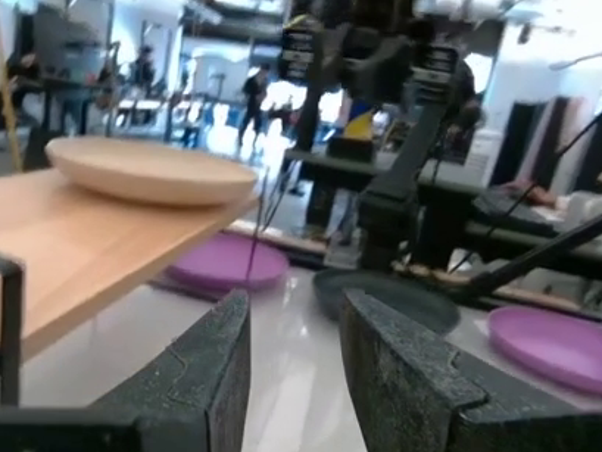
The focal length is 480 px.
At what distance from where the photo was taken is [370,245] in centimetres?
78.0

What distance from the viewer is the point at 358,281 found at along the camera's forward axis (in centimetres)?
71.5

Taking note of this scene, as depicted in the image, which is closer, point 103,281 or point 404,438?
point 404,438

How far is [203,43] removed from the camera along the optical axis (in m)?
4.965

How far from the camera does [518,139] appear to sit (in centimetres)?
558.5

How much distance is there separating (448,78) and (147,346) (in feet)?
1.286

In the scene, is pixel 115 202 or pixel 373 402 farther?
pixel 115 202

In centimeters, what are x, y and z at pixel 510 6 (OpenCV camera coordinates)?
(216.9, -229.5, 524.4)

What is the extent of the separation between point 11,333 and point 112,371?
255 millimetres

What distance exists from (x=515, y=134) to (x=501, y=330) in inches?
216.22

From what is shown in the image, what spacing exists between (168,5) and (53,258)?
213.26 inches

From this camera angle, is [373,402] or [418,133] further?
[418,133]

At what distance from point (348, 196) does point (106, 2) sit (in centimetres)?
491.3

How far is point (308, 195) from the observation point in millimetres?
1156

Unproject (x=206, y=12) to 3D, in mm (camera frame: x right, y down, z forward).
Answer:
(-1010, -2274, 5023)

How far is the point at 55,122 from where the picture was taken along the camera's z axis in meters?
3.921

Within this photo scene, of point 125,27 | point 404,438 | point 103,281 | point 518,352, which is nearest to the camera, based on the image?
point 404,438

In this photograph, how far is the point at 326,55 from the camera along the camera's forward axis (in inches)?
19.12

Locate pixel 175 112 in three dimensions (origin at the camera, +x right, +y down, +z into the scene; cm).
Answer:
(-132.8, -119.7, 494.7)

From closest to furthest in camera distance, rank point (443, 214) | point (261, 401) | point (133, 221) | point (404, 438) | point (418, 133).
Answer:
point (404, 438)
point (133, 221)
point (261, 401)
point (418, 133)
point (443, 214)

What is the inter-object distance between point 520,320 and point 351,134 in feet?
2.189

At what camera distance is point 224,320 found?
86 millimetres

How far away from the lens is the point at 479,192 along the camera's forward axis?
3.449 feet
